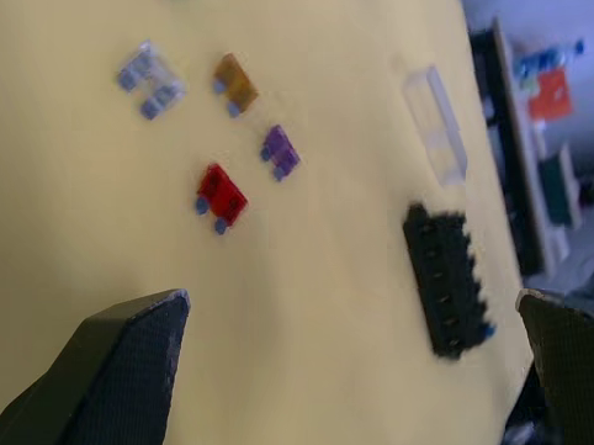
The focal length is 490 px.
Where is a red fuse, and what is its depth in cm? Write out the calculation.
Pixel: (219, 197)
Opposite edges: (201, 181), (237, 217)
Apparent span = √((237 - 201)² + (217 - 181)²) = 51 px
Actual span ≈ 1.8 cm
Distance from the camera = focal length × actual span / apparent span = 490 × 1.8 / 51 = 17.3 cm
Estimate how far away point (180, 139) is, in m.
0.16
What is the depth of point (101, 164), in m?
0.13
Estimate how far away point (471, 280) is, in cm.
31.7
